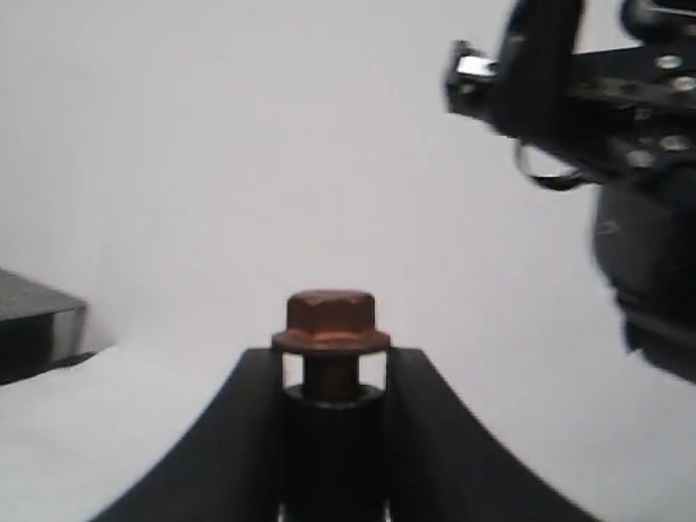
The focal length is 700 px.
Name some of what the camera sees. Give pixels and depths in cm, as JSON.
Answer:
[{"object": "pale wall", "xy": [156, 70], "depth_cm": 62.9}, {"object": "bolt", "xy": [331, 316], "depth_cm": 11.0}]

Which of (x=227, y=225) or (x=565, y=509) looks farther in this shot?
(x=227, y=225)

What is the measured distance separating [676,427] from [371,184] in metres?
0.296

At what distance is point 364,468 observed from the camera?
10.6 centimetres

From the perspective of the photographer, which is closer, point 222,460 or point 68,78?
point 222,460

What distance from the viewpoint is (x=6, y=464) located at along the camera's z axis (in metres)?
0.455

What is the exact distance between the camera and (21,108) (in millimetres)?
667

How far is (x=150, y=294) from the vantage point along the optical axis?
64.4 centimetres

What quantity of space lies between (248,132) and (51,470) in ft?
1.011

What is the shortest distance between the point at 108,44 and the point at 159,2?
0.064m

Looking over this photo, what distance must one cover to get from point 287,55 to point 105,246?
0.815 ft

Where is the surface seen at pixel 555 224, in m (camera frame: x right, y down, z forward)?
(0.162, -0.029, 0.553)

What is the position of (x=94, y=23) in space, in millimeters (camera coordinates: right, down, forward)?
(-240, -225, 642)

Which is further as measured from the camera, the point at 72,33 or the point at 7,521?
the point at 72,33

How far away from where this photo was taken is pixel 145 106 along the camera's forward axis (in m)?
0.634

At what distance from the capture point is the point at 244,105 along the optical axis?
61.0 cm

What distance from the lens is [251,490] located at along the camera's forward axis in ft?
0.266

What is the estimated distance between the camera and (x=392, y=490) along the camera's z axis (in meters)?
0.108
